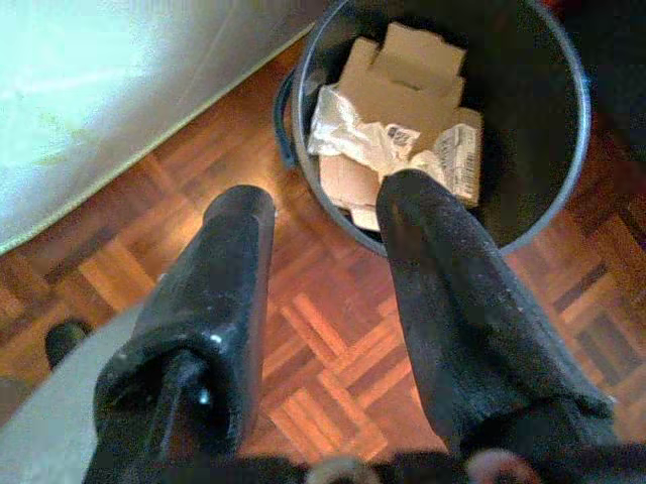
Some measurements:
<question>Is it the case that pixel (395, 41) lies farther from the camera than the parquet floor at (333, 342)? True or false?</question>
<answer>False.</answer>
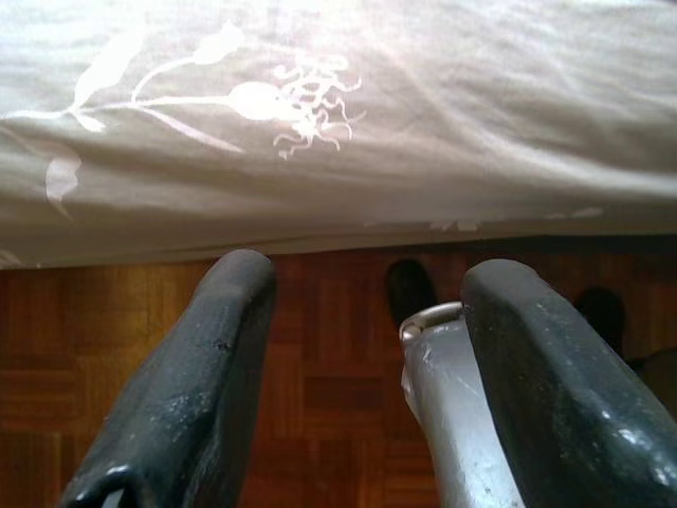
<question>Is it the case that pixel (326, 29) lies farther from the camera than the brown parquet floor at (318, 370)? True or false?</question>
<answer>False.</answer>
